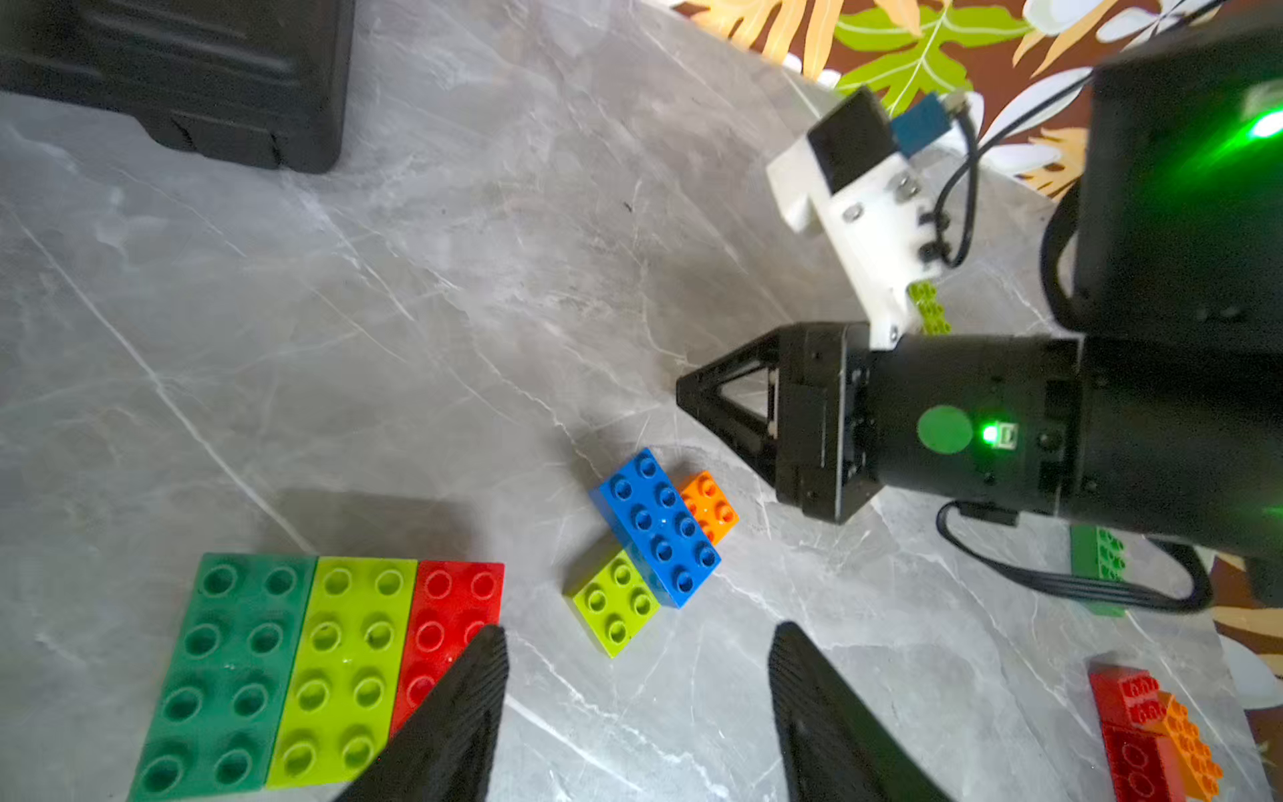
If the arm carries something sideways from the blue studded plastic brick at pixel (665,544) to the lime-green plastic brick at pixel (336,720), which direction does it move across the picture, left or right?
left
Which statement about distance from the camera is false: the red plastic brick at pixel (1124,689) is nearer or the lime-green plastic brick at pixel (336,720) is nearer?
the red plastic brick is nearer
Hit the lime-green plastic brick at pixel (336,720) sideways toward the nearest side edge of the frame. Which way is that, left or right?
left
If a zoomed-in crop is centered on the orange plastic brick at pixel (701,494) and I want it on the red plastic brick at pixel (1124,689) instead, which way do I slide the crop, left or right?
right
